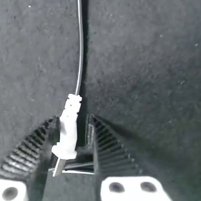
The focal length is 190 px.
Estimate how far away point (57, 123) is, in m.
0.121
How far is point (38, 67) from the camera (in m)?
0.131
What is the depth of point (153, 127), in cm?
10.8
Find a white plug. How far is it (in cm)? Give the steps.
Position in the image: (67, 134)
Endpoints: (62, 169), (69, 93)
Size in pixels = √((69 − 62)² + (169 − 93)²) = 76 px
Actual size ≈ 5.3 cm
Depth = focal length × actual size ÷ size in pixels = 190 × 5.3 ÷ 76 = 13.2 cm
